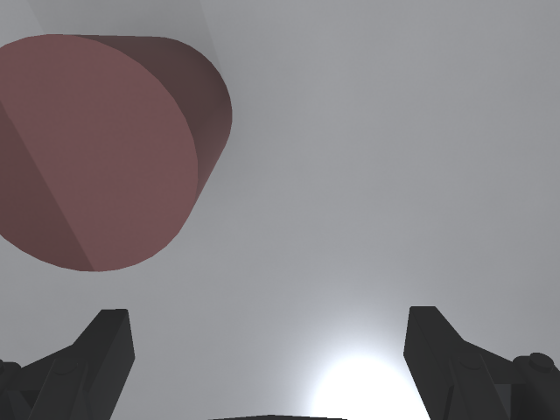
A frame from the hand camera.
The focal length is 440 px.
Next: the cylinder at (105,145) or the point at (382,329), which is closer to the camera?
cylinder at (105,145)

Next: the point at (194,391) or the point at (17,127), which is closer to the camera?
point at (17,127)

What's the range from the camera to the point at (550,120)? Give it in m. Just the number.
0.164

